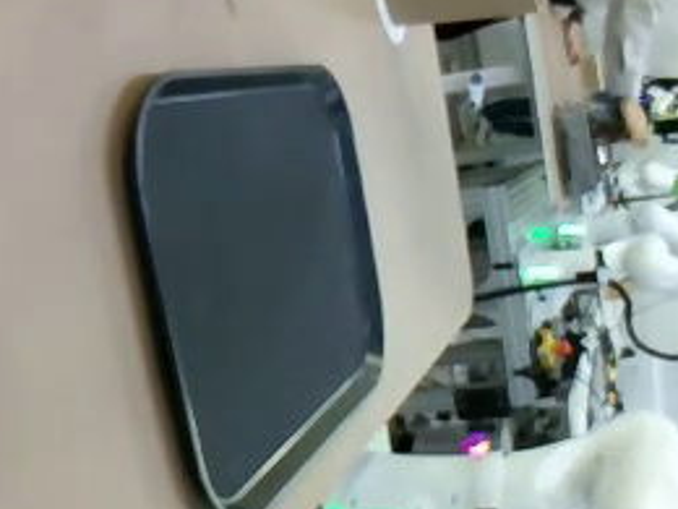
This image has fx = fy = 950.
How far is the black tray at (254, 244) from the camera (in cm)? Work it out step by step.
True span ~ 26.0 cm
Opposite edges: (224, 74), (295, 472)
Apparent span = sqrt((295 - 224)**2 + (472 - 74)**2) = 404 px
Depth = focal length * true span / apparent span = 950 * 26.0 / 404 = 61.1 cm
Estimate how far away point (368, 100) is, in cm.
87.7
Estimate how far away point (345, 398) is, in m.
0.73
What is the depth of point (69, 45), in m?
0.44
